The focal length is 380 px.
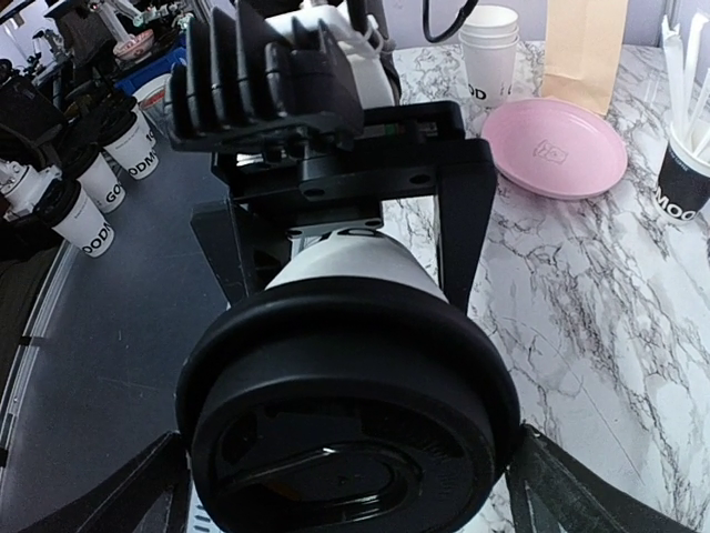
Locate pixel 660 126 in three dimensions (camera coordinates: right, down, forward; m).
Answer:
(0.495, -0.216, 0.433)

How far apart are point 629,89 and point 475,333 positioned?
0.707m

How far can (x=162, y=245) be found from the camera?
20.57 inches

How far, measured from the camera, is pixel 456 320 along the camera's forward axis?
0.240 feet

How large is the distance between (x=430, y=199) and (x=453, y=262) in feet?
1.088

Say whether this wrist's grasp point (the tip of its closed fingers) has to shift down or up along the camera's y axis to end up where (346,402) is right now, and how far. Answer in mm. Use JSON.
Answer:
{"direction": "up", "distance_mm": 27}

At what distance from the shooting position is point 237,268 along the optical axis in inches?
5.83

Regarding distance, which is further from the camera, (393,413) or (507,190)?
(507,190)

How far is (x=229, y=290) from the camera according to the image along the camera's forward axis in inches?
5.96

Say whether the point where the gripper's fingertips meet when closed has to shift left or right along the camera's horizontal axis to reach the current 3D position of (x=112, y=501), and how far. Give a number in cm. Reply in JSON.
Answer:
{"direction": "left", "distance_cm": 4.8}

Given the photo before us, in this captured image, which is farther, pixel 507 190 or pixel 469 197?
pixel 507 190

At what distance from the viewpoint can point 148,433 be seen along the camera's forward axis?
360 millimetres

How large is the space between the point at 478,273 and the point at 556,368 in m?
0.125

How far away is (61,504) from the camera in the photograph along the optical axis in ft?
1.055

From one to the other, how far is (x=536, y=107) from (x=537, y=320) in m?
0.331

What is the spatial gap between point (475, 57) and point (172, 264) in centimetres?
51.3

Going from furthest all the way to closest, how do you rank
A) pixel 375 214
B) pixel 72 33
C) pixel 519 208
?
1. pixel 72 33
2. pixel 519 208
3. pixel 375 214

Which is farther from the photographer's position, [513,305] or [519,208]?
[519,208]

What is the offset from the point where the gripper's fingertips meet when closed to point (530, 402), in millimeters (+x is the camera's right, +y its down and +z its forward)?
(161, 69, 200)

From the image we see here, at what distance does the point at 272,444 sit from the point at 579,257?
1.287ft

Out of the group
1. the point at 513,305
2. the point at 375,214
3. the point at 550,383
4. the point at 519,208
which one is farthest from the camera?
the point at 519,208

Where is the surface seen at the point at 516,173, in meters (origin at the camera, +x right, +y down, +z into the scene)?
(0.210, -0.111, 0.432)

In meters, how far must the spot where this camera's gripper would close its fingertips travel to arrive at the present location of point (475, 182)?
0.095

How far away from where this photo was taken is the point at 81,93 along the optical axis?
2088 millimetres

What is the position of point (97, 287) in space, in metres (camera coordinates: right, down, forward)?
(-0.391, 0.036, 0.515)

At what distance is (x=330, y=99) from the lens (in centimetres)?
6.1

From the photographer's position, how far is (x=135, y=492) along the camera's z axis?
2.56 inches
